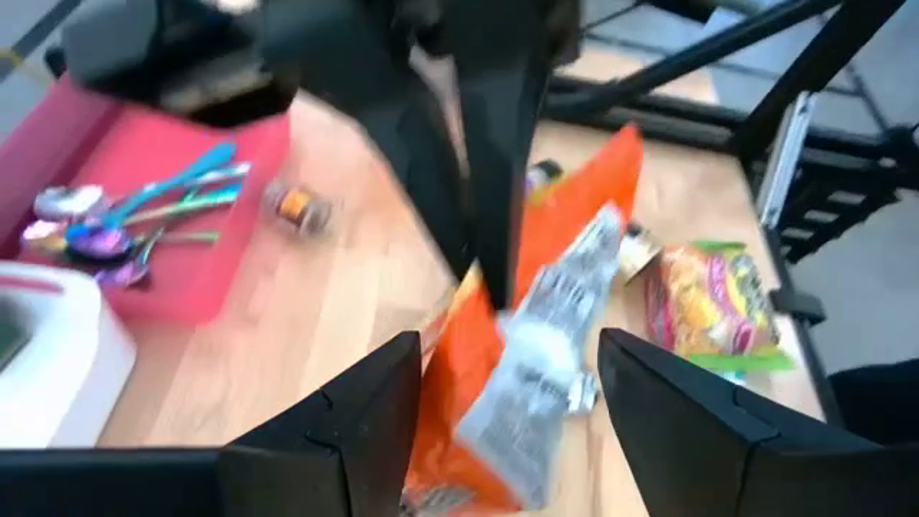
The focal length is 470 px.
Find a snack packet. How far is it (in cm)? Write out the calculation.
Pixel: (707, 303)
Endpoints: (646, 306), (768, 306)
Size in the image = 768 - 646 = 122 px
Actual size ≈ 11.1 cm
Depth = focal length × actual size / size in the image = 470 × 11.1 / 122 = 42.8 cm
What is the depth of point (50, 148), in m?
0.397
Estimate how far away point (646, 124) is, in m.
0.586
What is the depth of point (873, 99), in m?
2.420
